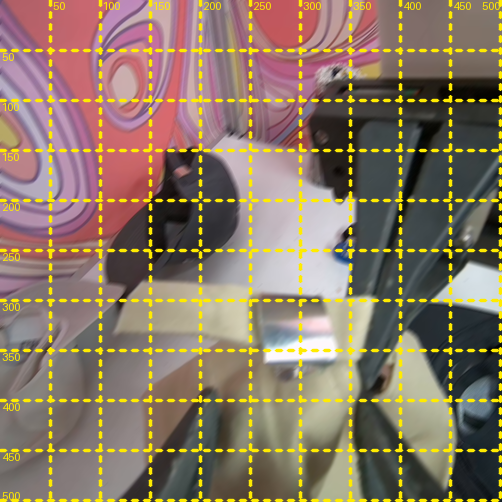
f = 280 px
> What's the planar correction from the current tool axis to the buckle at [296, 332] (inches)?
0.2 to the right; 1.3 up
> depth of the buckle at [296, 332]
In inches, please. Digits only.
3.1
